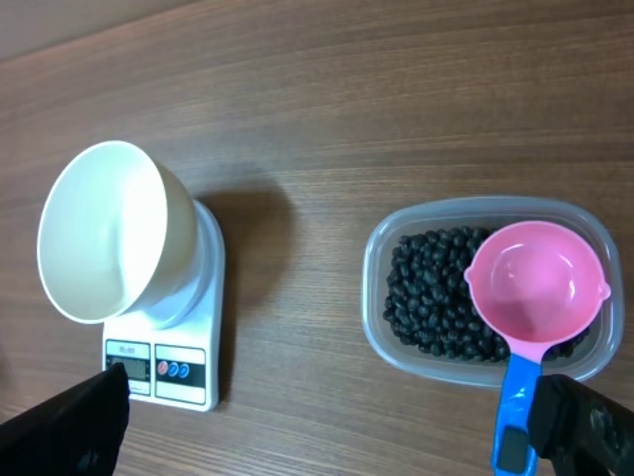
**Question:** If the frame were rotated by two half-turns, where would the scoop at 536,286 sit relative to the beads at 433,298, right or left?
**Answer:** right

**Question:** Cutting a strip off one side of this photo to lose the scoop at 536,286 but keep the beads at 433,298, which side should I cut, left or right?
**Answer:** right

